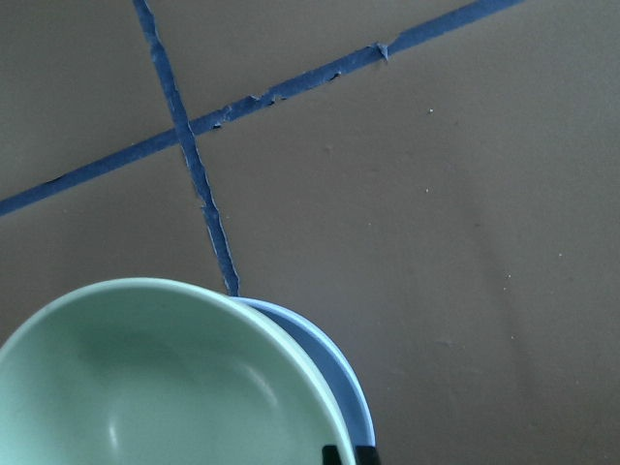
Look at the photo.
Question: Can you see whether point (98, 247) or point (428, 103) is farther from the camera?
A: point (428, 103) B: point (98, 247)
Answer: B

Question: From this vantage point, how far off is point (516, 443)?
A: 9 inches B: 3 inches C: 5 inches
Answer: A

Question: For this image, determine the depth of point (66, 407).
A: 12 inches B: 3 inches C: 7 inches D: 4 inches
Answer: C

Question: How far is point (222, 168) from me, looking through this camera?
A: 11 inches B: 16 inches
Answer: A

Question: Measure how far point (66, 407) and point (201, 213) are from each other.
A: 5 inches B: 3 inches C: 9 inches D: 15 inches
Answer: A

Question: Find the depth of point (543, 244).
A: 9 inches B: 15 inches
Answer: A

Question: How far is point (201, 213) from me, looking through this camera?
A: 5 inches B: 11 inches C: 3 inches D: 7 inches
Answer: B

